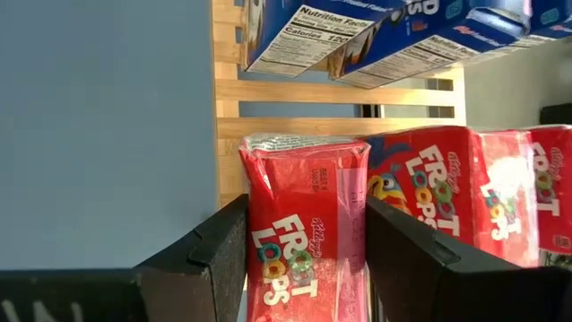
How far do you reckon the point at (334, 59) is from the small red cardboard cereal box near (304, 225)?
0.175 metres
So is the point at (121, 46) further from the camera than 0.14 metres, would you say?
Yes
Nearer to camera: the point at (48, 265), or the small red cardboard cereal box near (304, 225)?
The small red cardboard cereal box near (304, 225)
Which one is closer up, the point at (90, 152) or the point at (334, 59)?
The point at (334, 59)
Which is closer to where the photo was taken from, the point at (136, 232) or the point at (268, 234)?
The point at (268, 234)
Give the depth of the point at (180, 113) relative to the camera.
0.358 metres
